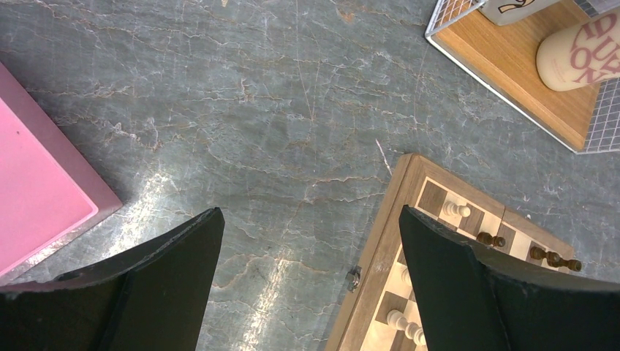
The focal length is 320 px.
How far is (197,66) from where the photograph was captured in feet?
0.925

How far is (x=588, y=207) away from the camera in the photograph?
0.472 meters

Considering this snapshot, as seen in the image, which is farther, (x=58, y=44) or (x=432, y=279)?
(x=58, y=44)

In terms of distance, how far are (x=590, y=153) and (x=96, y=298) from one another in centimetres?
57.5

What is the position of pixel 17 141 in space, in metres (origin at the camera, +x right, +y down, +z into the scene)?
(-0.221, -0.026, 0.232)

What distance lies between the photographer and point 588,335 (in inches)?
2.10

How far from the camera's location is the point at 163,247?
94 mm

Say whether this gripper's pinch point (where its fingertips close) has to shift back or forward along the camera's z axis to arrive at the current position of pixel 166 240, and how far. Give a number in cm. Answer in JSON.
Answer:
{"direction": "back", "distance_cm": 4.8}

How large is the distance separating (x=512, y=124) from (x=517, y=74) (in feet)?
0.212

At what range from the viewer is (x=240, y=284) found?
290 millimetres

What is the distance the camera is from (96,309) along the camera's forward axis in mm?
61

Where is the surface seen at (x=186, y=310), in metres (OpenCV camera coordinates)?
(-0.043, 0.045, 0.104)

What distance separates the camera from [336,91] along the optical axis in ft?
1.080

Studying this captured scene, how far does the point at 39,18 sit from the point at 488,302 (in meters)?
0.341

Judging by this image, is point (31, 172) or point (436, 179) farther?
point (436, 179)

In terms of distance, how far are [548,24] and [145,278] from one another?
0.554 m

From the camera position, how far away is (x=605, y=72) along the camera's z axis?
0.363 m

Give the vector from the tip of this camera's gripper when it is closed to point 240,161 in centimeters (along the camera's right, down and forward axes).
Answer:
(-6.7, -3.2, 14.4)

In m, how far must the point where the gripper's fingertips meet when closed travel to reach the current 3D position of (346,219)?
0.186

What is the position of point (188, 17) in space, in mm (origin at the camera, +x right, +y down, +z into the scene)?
(-113, -142, 280)

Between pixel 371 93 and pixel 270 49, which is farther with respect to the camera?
pixel 371 93

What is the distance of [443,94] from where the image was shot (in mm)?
378

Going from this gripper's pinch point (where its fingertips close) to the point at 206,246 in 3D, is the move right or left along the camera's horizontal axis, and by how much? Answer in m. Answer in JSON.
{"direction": "left", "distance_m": 0.041}

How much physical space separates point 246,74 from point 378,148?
6.14 inches

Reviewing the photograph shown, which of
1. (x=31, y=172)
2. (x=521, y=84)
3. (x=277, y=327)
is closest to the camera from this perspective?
(x=31, y=172)

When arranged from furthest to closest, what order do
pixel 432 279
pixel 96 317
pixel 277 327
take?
pixel 277 327
pixel 432 279
pixel 96 317

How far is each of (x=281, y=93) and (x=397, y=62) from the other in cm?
14.3
